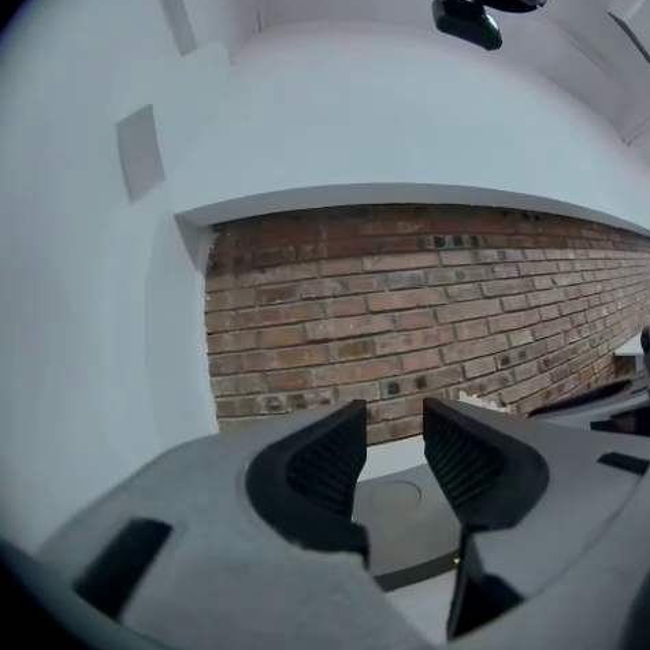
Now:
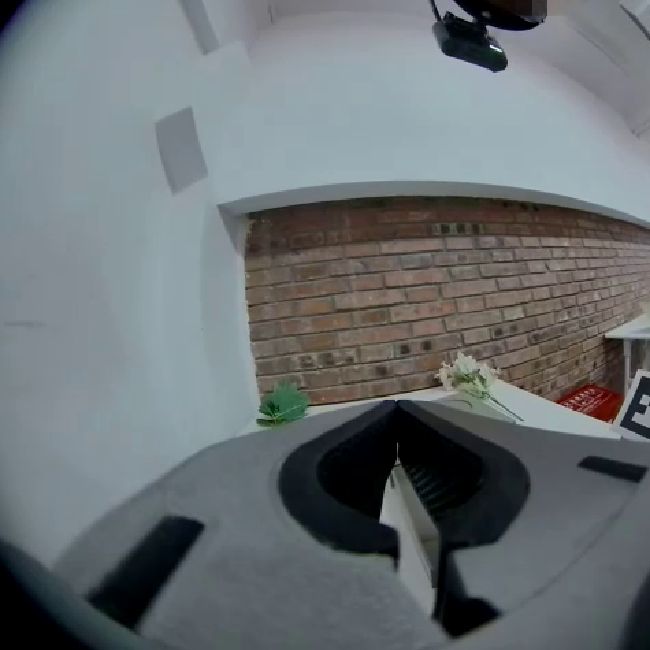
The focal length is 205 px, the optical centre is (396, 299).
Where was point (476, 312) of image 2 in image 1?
[479, 339]
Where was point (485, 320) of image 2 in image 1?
[489, 348]
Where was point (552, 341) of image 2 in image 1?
[563, 365]
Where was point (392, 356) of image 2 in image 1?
[378, 397]
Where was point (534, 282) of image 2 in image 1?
[541, 300]
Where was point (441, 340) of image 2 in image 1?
[438, 374]
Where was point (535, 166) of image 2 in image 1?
[537, 170]
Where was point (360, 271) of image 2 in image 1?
[338, 293]
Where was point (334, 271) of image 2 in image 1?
[306, 293]
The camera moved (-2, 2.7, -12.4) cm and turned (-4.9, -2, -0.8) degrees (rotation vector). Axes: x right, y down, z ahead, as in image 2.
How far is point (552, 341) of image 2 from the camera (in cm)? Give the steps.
In image 1: (563, 365)
Lens distortion: too large to triangulate
Estimated depth ≈ 77.8 cm
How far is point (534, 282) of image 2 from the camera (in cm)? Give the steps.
In image 1: (541, 300)
Lens distortion: too large to triangulate
Estimated depth ≈ 79.5 cm
